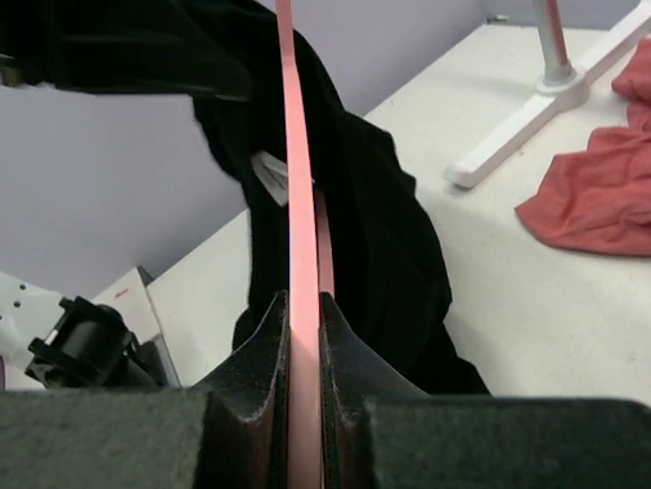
please estimate depth for the point at (508, 376)
(1) 39.4 centimetres
(2) 56.2 centimetres
1
In terms of depth, which comes first from the camera: the point at (230, 95) or the point at (462, 449)?
(1) the point at (230, 95)
(2) the point at (462, 449)
2
Checking: how far is the point at (395, 377) from my camera right now?
(1) 9.2 centimetres
(2) 4.9 centimetres
(3) 17.0 centimetres
1
Of the point at (165, 371) and the point at (54, 250), which is a longer way from the camera?
(1) the point at (165, 371)
(2) the point at (54, 250)
2
How much distance separates the camera from the point at (486, 277)?
(1) 47.1 centimetres
(2) 98.6 centimetres
1
Calculate the distance from the point at (395, 377) to the point at (230, 95).
(1) 17.5 centimetres
(2) 35.3 centimetres
1
